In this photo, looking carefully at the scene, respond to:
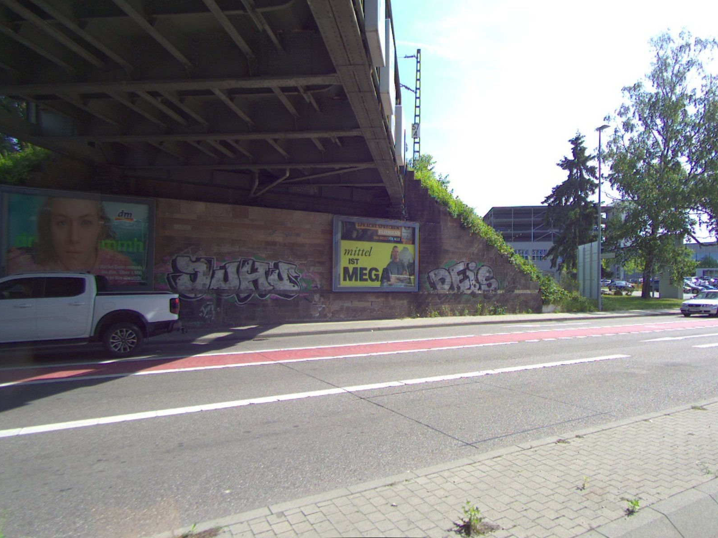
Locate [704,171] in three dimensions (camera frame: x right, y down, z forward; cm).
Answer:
(2512, -685, 3087)

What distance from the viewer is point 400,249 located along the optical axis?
18.5 meters

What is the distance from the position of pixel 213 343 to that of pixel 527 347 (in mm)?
7934

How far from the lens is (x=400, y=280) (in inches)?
724

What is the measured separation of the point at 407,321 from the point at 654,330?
8.08 m

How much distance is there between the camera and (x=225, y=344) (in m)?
11.0

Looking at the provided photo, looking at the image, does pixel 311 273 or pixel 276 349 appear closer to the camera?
pixel 276 349

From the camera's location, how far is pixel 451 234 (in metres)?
20.0

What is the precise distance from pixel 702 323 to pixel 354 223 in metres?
13.5

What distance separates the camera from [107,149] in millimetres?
14926

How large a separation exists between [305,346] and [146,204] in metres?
7.46

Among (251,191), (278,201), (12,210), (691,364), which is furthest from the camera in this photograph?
(278,201)

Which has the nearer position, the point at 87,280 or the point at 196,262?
the point at 87,280

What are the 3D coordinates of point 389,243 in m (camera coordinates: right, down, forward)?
(1.29, -1.02, 18.26)

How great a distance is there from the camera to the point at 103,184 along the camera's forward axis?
14739 millimetres

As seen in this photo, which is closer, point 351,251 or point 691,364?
point 691,364

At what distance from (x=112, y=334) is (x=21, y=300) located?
5.71ft

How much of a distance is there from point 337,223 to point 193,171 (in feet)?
18.1

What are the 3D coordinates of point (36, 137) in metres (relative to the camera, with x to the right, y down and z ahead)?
(-8.68, -3.40, 12.40)

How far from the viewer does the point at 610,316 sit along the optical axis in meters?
19.9

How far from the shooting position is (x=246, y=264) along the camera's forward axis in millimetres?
15891

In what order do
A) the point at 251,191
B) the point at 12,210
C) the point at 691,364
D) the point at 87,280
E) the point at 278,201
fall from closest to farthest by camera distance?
the point at 691,364 → the point at 87,280 → the point at 12,210 → the point at 251,191 → the point at 278,201

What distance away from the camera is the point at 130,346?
9956 millimetres
